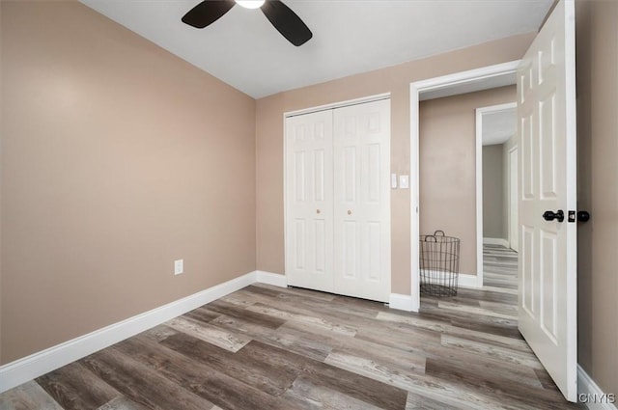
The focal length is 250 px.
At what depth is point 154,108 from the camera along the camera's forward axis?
2.12 metres

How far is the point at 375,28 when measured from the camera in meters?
1.92

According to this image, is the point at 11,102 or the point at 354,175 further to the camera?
the point at 354,175

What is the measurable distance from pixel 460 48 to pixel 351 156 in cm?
133

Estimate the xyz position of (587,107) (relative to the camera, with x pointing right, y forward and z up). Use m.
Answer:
(1.48, 1.31, 0.52)

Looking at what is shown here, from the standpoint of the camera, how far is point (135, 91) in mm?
1987

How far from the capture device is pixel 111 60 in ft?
6.03

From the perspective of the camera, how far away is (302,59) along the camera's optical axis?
7.73 ft

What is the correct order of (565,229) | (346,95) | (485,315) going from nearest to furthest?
(565,229) → (485,315) → (346,95)

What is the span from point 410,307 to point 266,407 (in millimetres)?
1623

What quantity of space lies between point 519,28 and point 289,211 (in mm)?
2667

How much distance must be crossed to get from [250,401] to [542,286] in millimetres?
1827

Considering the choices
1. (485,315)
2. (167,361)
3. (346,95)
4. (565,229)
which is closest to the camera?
(565,229)

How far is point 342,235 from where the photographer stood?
2.77 metres

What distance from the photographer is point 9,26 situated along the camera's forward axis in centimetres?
138

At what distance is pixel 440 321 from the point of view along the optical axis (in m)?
2.14

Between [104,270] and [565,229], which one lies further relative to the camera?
[104,270]

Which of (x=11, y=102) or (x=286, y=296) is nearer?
(x=11, y=102)

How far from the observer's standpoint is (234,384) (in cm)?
143

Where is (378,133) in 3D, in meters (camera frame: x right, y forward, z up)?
(0.71, 2.55, 0.74)

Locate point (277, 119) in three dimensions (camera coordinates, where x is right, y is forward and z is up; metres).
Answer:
(-0.40, 3.13, 1.09)

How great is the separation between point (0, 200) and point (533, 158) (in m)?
3.20

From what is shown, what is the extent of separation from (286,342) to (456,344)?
124cm
